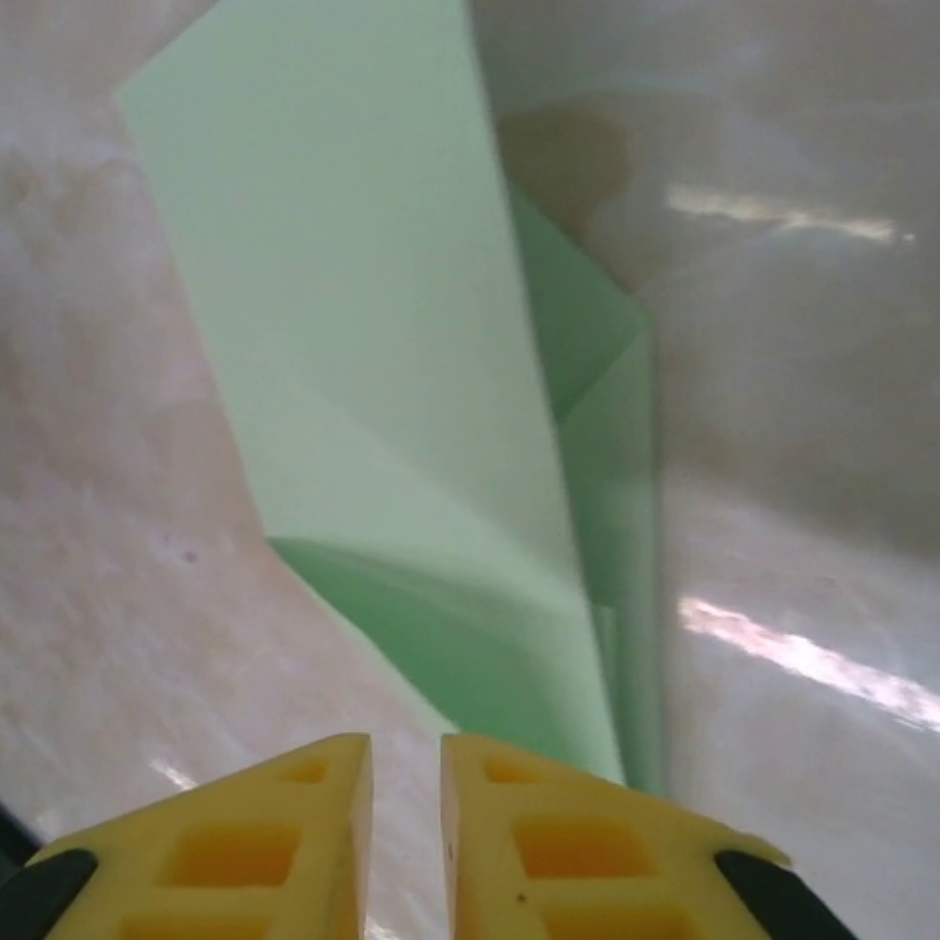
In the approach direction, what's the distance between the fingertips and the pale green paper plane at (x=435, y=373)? About 6.7 cm.
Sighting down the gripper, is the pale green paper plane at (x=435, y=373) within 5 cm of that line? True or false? true
